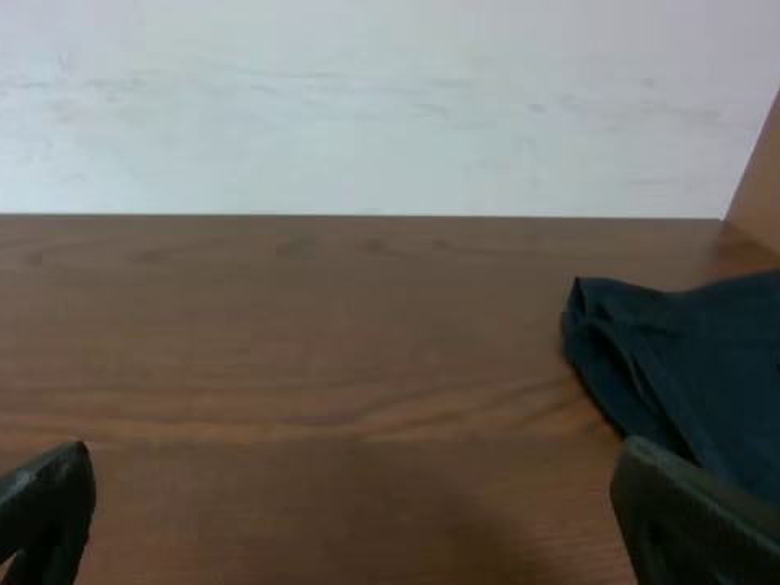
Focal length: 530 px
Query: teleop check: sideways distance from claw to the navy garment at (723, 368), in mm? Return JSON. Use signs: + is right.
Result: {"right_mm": 251}
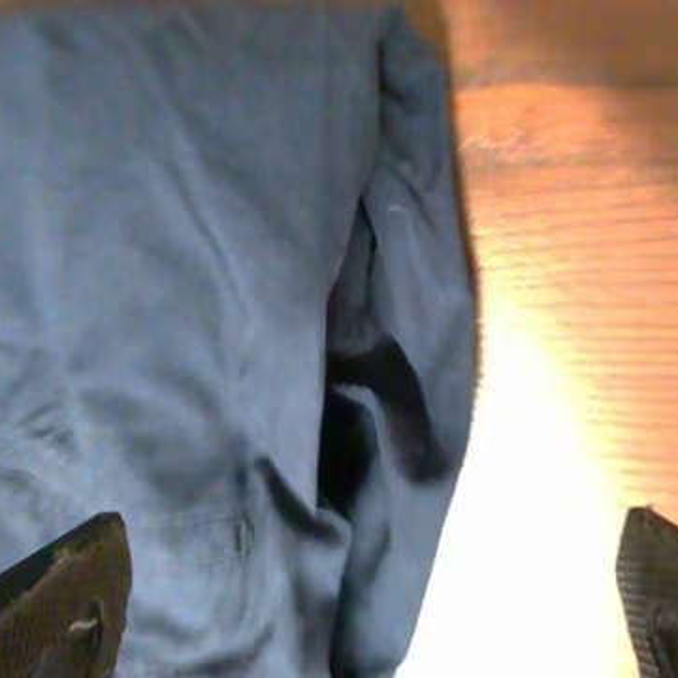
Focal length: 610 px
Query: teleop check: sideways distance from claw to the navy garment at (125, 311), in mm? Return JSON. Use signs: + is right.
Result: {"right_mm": -79}
